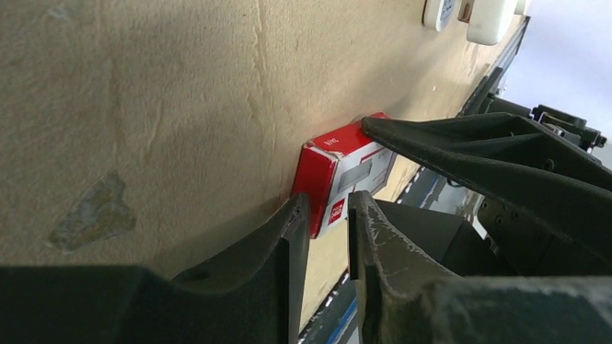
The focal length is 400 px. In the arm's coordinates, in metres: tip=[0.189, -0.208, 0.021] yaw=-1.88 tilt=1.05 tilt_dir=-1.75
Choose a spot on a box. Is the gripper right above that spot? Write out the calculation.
Box: at (344, 166)
Going straight down, the gripper lands at: (300, 184)
Error right in the image ≈ 0.013 m
Error up in the image ≈ 0.006 m
Image right, in the arm's axes = (cos(yaw), sin(yaw)) = (cos(-1.88), sin(-1.88)) = (-0.304, -0.953)
Image up, in the arm's axes = (-sin(yaw), cos(yaw)) = (0.953, -0.304)
Move = error right × image right + error up × image up = 0.013 × (-0.304, -0.953) + 0.006 × (0.953, -0.304) = (0.002, -0.014) m
Goal = tip + move = (0.189, -0.208) + (0.002, -0.014) = (0.191, -0.222) m
Distance to move = √(0.002² + (-0.014)²) = 0.014 m
Lined up (within 0.02 m)? 0.014 < 0.02, so yes
